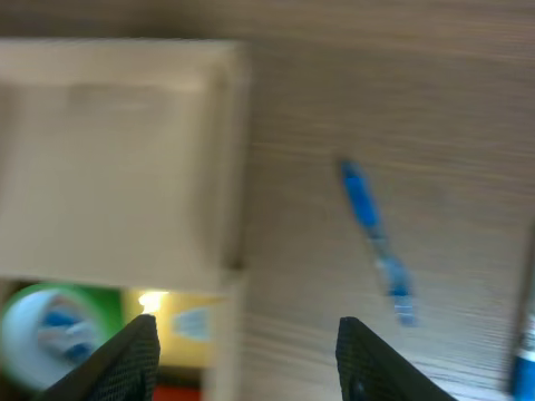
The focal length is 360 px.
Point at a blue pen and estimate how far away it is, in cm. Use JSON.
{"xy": [365, 207], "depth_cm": 29.4}
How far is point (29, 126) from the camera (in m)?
0.243
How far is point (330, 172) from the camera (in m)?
0.301
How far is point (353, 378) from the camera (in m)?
0.081
